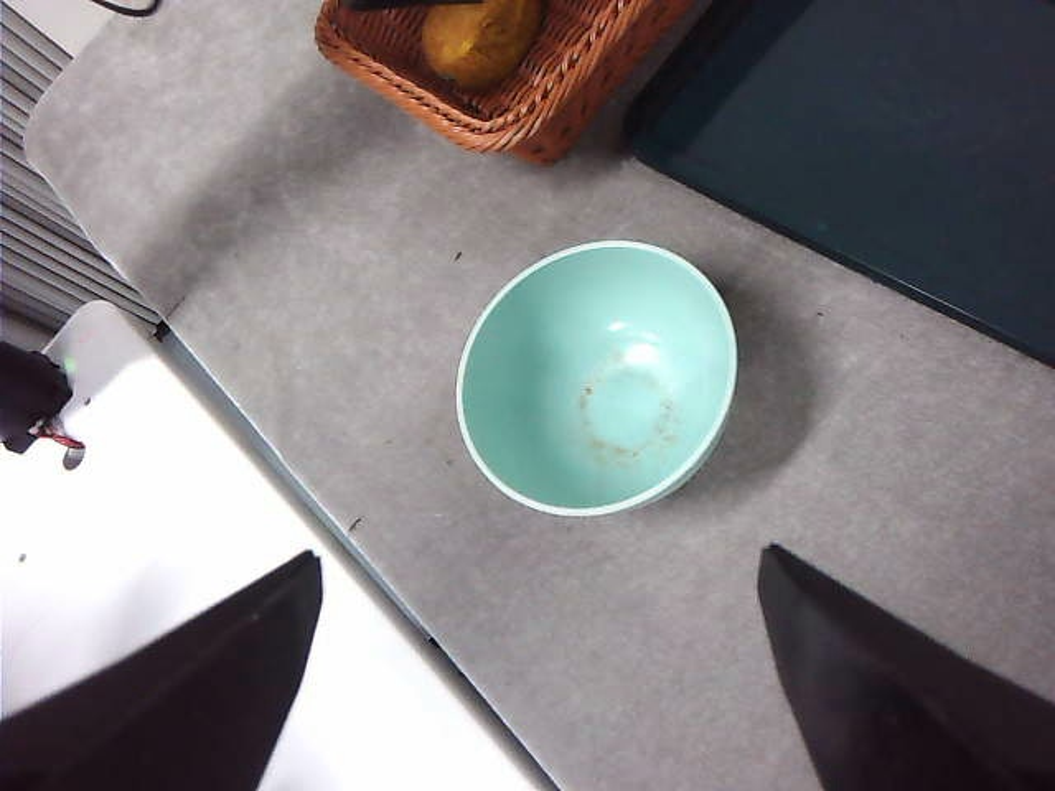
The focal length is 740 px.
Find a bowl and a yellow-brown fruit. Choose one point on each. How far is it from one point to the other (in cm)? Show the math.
Bowl: at (594, 379), depth ≈ 35.9 cm
Yellow-brown fruit: at (480, 37), depth ≈ 41.5 cm
Gap in the image plane ≈ 20.1 cm
Depth gap = 41.5 − 35.9 = 5.6 cm
Total distance = √(gap in the image plane² + depth gap²) = √(20.1² + 5.6²) = 20.9 cm
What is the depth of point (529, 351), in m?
0.355
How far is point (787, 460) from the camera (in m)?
0.315
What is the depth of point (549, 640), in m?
0.327
